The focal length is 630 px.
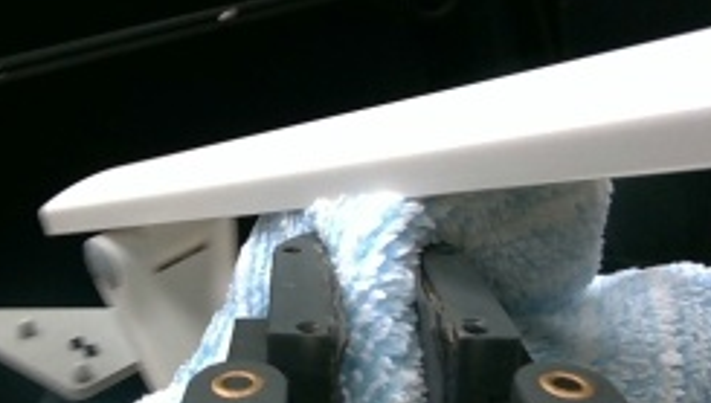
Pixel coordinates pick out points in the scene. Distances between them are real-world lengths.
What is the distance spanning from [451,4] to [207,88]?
0.675 meters

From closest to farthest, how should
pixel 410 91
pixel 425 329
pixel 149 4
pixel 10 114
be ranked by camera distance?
pixel 425 329
pixel 10 114
pixel 149 4
pixel 410 91

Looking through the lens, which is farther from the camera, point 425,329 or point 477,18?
point 477,18

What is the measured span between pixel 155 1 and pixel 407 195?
3.981ft

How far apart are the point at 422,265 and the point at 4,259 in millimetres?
1144

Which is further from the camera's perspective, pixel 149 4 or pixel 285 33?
pixel 285 33

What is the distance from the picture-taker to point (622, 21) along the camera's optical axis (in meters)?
1.575

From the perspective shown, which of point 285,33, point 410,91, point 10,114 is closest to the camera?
point 10,114

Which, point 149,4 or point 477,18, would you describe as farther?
point 477,18

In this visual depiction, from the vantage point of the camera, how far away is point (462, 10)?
63.46 inches

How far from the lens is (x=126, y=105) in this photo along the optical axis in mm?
1162

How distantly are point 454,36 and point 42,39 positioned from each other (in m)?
0.972

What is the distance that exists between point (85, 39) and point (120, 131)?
0.172 meters

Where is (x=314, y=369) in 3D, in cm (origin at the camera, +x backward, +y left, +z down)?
(-8.1, 0.5, 2.2)

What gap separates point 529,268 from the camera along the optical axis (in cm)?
12.5

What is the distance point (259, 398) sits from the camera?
71 millimetres

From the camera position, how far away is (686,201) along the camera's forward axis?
169.9cm

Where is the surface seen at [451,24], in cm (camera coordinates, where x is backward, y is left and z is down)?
(-162.1, -23.3, -43.7)

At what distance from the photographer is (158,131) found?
1203 millimetres

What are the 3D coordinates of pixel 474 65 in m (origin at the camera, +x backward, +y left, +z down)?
(-1.634, -0.294, -0.339)

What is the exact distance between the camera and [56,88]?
1.083 metres

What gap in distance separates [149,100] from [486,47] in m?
0.850

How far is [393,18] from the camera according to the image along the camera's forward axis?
60.59 inches
